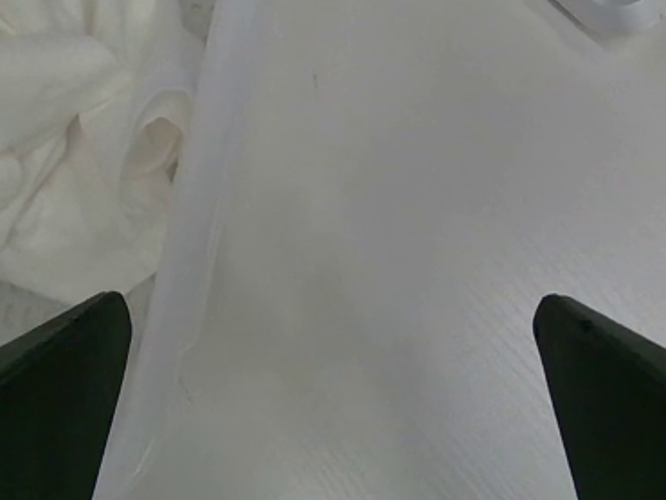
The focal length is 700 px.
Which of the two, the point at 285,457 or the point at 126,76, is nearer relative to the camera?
the point at 126,76

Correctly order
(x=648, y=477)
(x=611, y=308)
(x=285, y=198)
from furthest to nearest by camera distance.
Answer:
(x=285, y=198), (x=611, y=308), (x=648, y=477)

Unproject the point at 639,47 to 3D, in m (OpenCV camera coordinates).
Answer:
(0.140, -0.093, 0.314)

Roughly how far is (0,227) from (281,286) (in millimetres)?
125

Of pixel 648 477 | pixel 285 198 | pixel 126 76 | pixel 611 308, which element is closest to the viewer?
pixel 648 477

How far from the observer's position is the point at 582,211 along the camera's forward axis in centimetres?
30.8

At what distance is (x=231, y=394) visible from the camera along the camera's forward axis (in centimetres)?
31.7

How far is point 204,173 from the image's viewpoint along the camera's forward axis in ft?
0.75

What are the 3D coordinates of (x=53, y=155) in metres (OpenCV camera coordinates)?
(-0.122, -0.041, 0.306)

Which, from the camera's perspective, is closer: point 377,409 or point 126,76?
point 126,76

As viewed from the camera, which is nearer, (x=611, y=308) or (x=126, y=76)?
(x=126, y=76)

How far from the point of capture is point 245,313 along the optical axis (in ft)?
1.05

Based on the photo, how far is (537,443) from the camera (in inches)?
11.75

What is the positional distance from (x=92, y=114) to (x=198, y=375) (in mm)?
123

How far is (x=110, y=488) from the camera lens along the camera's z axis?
21.5cm

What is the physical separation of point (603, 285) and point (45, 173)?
24.9 cm

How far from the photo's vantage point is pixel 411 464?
0.30 meters

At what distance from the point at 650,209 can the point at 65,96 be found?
9.81 inches

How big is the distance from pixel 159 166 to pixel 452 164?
0.424 feet

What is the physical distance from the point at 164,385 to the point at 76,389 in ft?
0.34

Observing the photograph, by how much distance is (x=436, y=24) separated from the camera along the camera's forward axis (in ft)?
1.07

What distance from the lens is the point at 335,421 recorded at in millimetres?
310

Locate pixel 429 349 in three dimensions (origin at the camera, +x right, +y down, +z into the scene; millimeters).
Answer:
(42, 44, 309)
